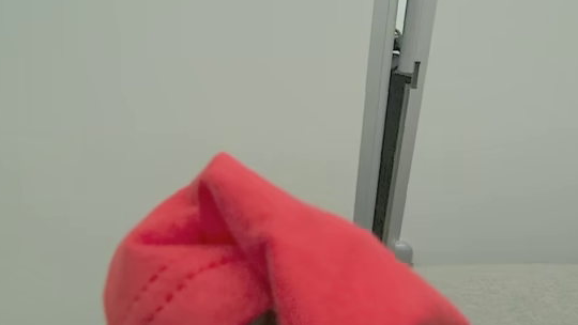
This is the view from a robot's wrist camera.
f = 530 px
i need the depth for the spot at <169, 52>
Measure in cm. Around 65.2 centimeters.
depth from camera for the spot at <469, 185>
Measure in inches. Looks like 29.1 inches.
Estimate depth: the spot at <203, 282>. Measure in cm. It's about 8.5 centimeters away.
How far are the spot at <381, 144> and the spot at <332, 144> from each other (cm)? My estimate is 6.9 centimeters.
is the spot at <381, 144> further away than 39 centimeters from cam yep
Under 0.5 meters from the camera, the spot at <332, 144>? nope
